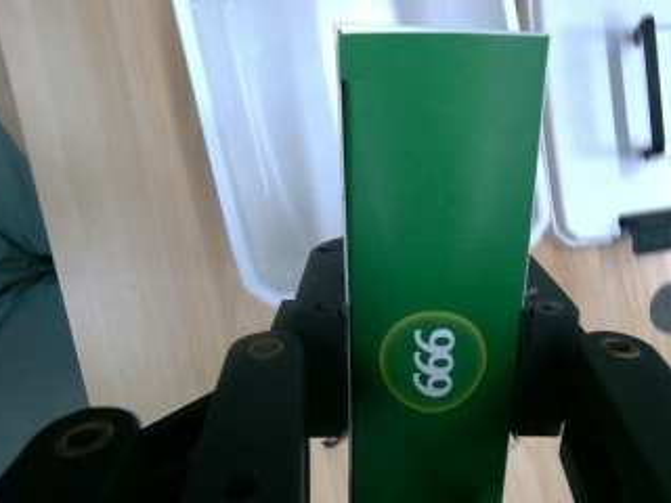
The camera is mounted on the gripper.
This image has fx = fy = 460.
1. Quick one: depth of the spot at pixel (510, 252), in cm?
Estimated at 7.2 cm.
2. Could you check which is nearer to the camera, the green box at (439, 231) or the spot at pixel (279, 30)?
the green box at (439, 231)
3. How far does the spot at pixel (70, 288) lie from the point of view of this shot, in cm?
Roughly 36.3 cm from the viewpoint.
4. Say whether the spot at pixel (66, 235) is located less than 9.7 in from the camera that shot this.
no
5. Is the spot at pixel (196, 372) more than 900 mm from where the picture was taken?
no
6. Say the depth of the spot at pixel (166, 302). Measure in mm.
About 368 mm from the camera.
